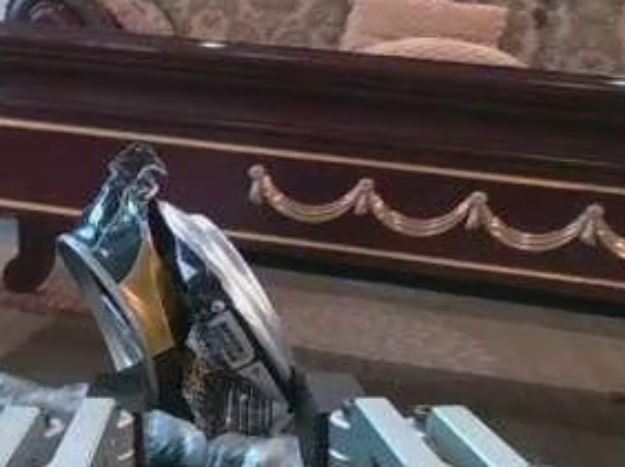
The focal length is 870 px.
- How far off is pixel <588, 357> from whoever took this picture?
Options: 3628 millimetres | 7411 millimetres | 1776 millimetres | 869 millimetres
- 1776 millimetres
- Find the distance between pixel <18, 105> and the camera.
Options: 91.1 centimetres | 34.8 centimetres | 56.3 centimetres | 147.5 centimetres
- 91.1 centimetres
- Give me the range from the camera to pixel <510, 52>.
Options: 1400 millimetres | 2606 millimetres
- 2606 millimetres
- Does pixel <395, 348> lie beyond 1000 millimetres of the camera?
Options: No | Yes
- Yes
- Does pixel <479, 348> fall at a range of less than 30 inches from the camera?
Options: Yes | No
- No
